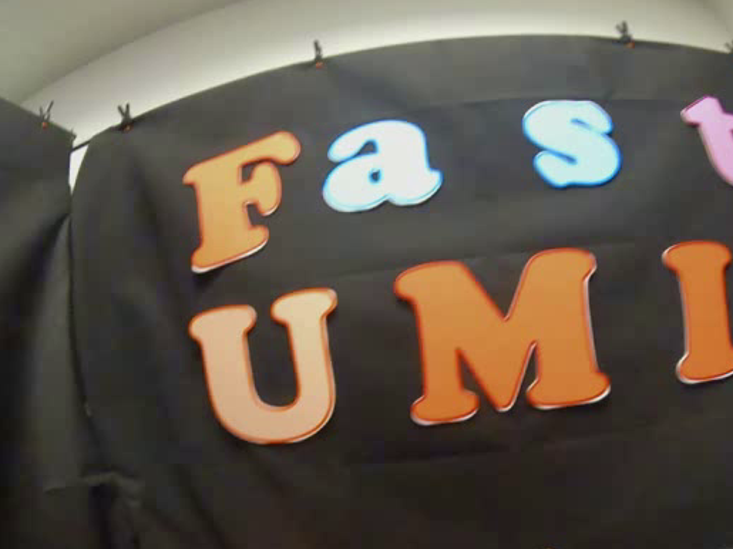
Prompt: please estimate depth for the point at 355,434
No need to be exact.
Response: 0.80 m, roughly.

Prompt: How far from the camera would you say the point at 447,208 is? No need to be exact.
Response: Maybe 0.90 m.

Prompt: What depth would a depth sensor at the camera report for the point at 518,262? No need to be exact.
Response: That's 0.83 m.

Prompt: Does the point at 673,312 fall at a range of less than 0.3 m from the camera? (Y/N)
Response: N.

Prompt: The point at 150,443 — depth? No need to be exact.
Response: Around 0.89 m.

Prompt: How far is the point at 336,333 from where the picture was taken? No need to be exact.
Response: Around 0.86 m.

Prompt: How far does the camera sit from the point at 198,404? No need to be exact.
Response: The depth is 0.89 m.

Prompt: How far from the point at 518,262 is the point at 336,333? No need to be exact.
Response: Around 0.38 m.

